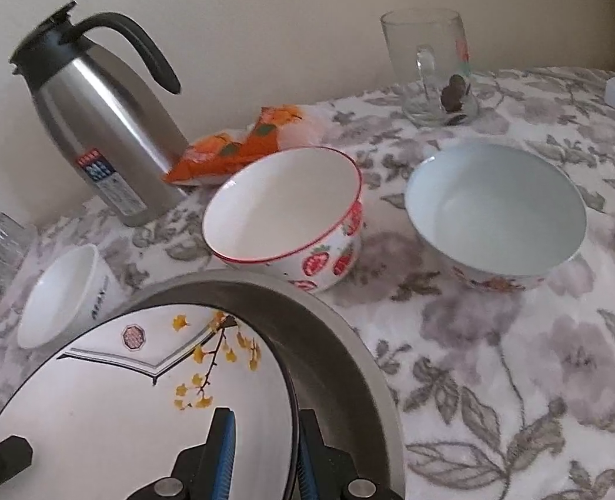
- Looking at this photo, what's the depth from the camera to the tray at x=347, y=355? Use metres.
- around 0.146 m
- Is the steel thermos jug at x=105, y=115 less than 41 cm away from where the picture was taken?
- yes
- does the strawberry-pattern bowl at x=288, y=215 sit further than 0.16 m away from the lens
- yes
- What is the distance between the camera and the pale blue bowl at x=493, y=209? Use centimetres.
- around 22.3 cm
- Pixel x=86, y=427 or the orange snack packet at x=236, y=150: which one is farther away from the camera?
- the orange snack packet at x=236, y=150
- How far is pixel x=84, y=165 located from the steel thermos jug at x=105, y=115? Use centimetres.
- around 6.1 cm
